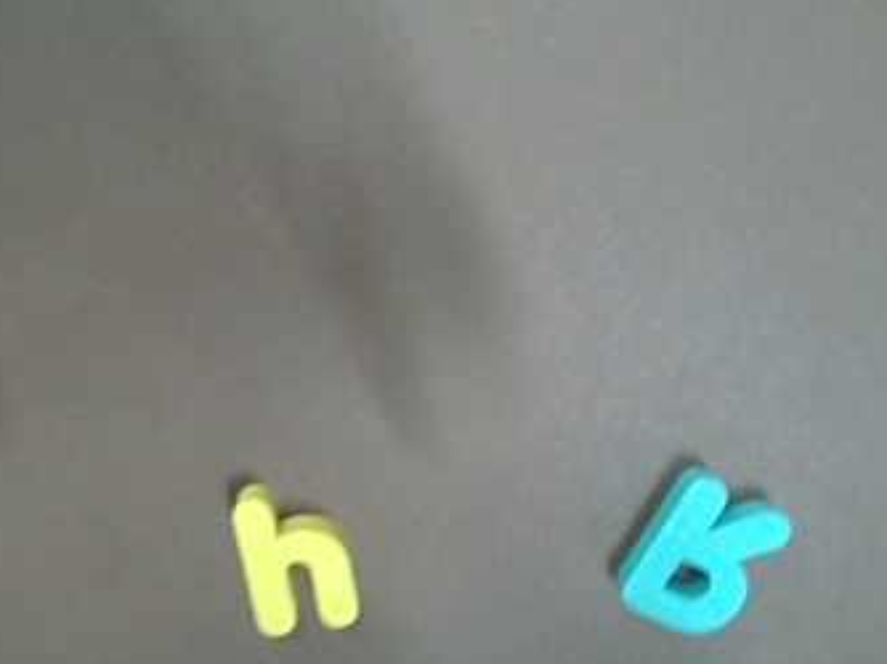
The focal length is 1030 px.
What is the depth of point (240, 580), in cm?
23.8
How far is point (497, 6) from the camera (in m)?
0.20
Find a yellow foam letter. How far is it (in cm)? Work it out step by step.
Pixel: (274, 545)
Endpoints: (242, 568), (343, 545)
Apparent size = √((343 - 242)² + (568 - 545)²) = 104 px
Actual size ≈ 2.3 cm
Depth = focal length · actual size / apparent size = 1030 · 2.3 / 104 = 22.8 cm
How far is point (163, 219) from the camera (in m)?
0.22
